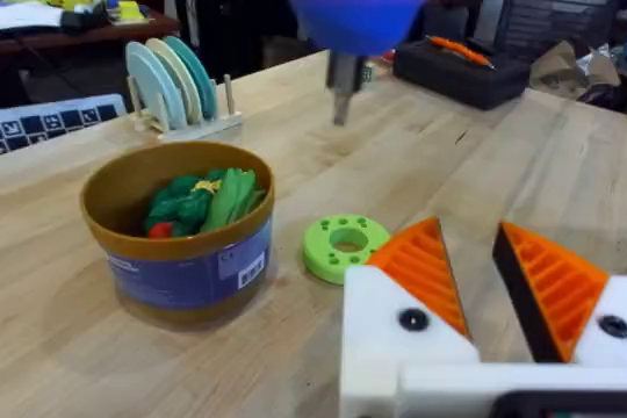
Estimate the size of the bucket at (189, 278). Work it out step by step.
Real size ≈ 15.7 cm
Edge pixels: (177, 143), (177, 324)
Apparent size = 324 - 143 = 181 px
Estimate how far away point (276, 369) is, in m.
0.316
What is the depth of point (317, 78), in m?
0.826
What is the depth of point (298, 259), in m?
0.413
